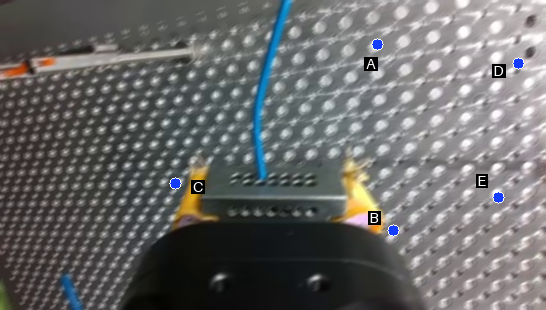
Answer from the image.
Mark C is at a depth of 39.0 cm.
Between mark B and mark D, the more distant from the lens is mark B.
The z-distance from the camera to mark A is 28.8 cm.
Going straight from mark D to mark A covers 9.4 cm.
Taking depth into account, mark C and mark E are 28.6 cm apart.
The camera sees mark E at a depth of 29.3 cm.
